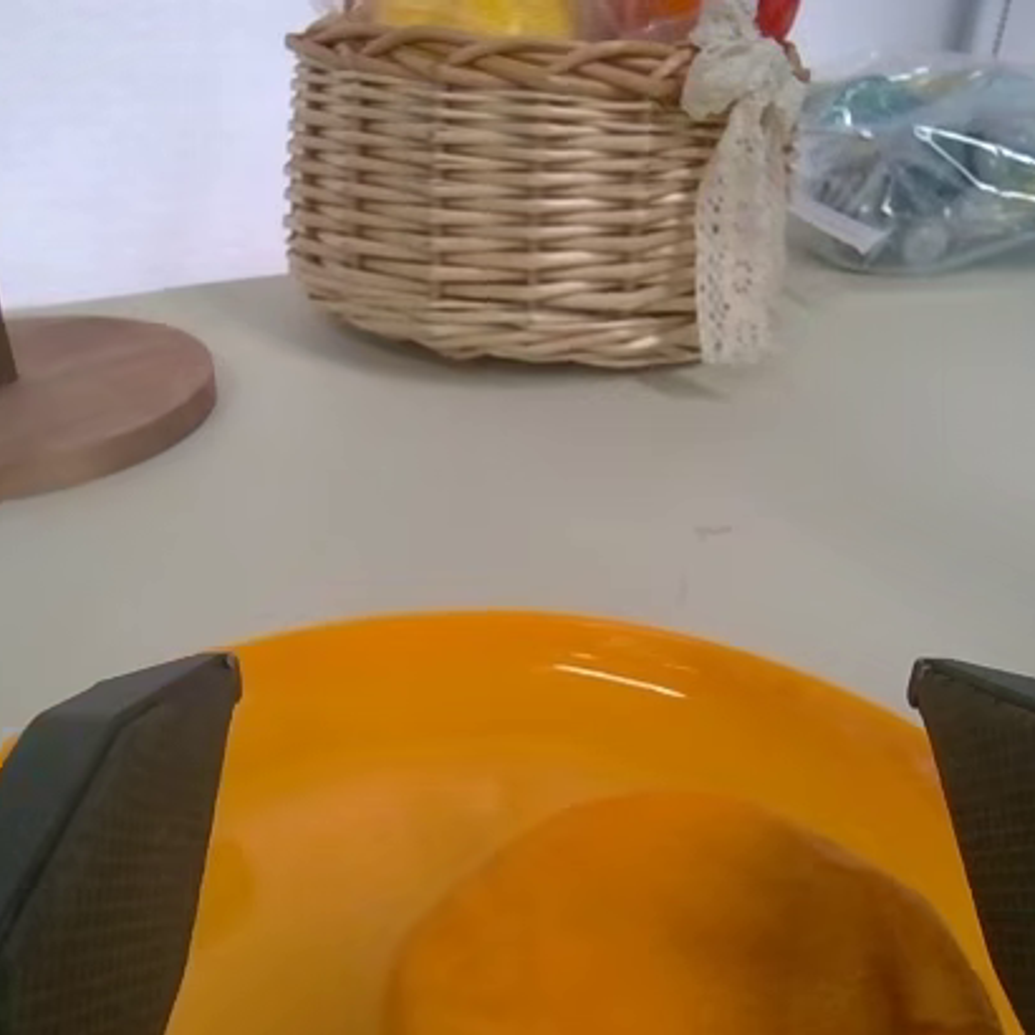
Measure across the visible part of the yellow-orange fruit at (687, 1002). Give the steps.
Real size ≈ 6.3 cm
Endpoints: (387, 1002), (988, 1002)
Size in the image = 988 - 387 = 601 px
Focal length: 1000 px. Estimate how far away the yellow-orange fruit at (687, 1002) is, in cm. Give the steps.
Distance = focal length * real size / size in the image = 1000 * 6.3 / 601 = 10.5 cm
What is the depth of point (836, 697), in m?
0.169
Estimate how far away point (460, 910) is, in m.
0.123
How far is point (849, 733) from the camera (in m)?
0.165
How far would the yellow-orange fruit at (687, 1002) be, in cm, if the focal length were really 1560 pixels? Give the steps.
Distance = focal length * real size / size in the image = 1560 * 6.3 / 601 = 16.4 cm
